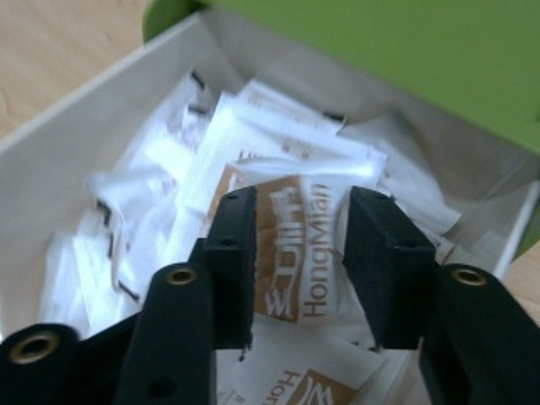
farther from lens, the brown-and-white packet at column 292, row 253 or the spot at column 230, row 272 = brown-and-white packet at column 292, row 253
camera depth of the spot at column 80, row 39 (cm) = 32.4
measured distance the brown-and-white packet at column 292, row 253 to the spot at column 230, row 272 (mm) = 42
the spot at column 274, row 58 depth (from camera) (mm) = 153
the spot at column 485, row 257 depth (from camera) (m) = 0.104
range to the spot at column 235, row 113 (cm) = 14.1
